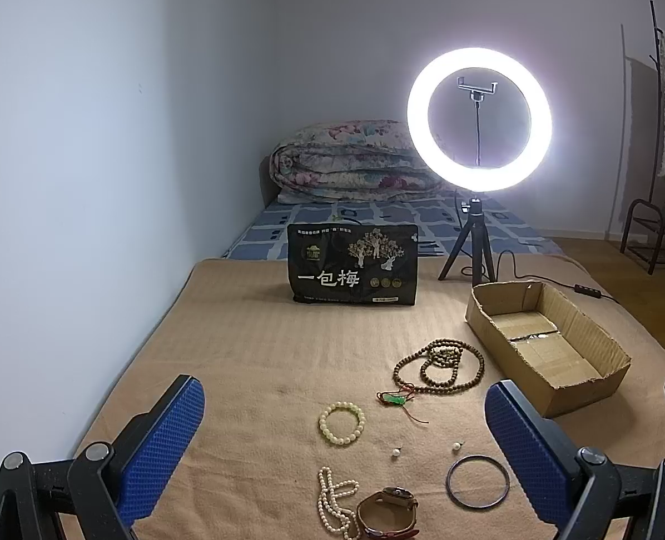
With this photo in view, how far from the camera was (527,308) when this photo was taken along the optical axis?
56.4 cm

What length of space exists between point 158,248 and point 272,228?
54.1cm

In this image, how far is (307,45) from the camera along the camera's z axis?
1.468 metres

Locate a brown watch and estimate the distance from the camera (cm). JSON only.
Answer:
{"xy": [387, 515], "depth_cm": 26.8}

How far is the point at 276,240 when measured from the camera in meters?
1.009

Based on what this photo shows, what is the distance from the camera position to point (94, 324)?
41.6 cm

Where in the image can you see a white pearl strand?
[330, 504]

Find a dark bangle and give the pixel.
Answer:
[479, 483]

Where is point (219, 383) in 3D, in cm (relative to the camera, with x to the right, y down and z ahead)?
(-15.9, 15.8, 44.6)

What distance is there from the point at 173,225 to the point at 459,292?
24.06 inches

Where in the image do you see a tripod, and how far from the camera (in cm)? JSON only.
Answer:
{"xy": [477, 243], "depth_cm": 60.2}

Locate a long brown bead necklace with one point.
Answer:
(441, 366)

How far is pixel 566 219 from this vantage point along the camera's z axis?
1840 millimetres

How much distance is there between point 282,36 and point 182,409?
184.9 centimetres

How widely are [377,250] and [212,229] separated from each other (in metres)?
0.492

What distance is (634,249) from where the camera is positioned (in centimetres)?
162.4

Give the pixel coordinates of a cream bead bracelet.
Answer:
(341,423)

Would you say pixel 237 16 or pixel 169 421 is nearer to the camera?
pixel 169 421

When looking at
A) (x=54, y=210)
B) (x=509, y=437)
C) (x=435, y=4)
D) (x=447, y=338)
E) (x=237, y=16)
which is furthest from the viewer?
(x=435, y=4)

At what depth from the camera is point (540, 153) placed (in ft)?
1.647

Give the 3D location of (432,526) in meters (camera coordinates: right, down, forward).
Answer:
(0.095, 0.245, 0.250)

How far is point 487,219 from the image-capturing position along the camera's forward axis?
1155 millimetres

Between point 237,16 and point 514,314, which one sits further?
point 237,16
